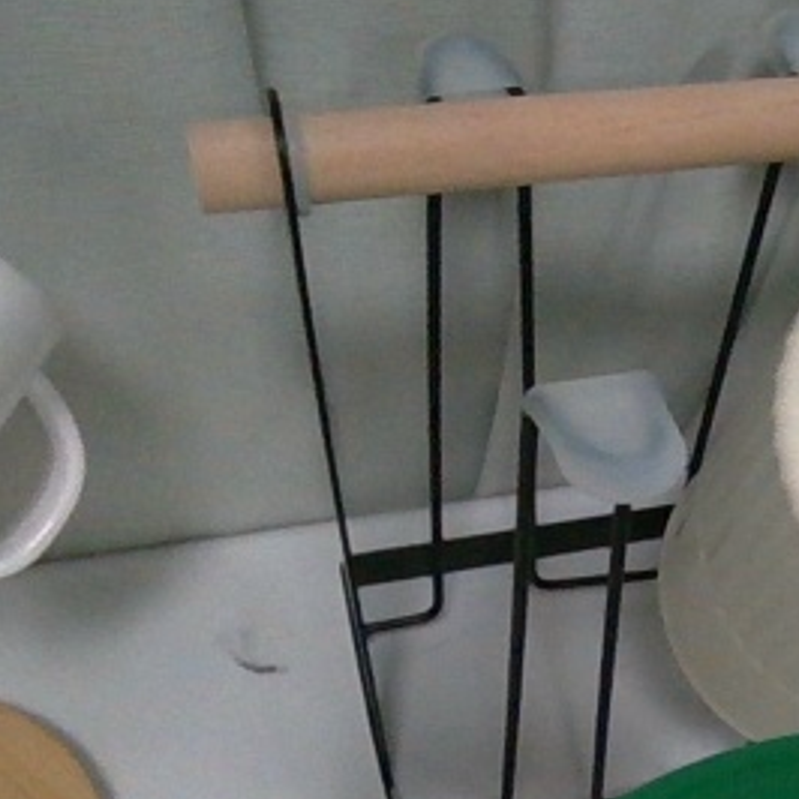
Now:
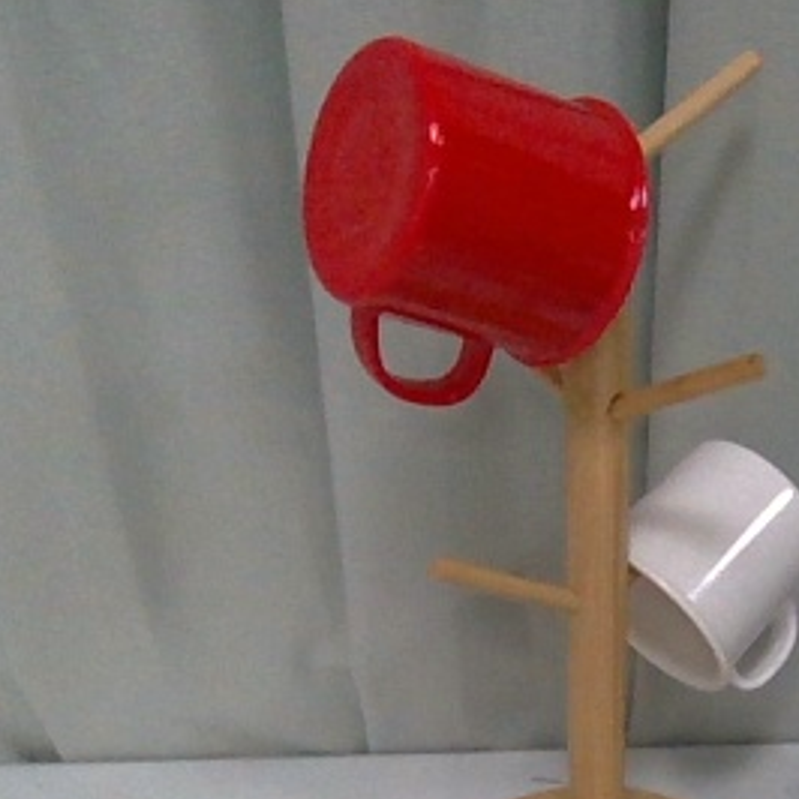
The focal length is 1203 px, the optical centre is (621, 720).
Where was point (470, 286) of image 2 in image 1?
out of view
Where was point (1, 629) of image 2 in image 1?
out of view
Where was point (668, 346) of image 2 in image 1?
out of view
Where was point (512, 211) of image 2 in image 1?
out of view
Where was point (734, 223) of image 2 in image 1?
out of view
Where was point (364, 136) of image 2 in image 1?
out of view
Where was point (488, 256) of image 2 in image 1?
out of view
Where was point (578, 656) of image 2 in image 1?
out of view
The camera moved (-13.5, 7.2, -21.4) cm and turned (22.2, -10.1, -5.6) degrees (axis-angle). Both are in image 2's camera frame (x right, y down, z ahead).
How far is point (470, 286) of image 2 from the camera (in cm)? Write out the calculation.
Same point in image 1: out of view, so can't triangulate
Depth by eye: about 31.0 cm
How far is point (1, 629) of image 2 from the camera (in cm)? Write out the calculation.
Same point in image 1: out of view, so can't triangulate
Depth by eye: about 50.3 cm
